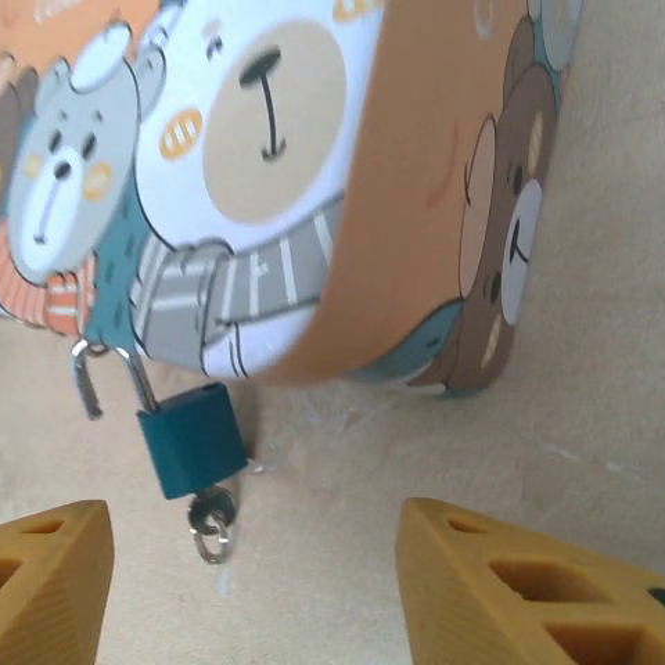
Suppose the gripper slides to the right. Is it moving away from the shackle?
yes
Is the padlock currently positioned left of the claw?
yes
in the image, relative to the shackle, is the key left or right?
right
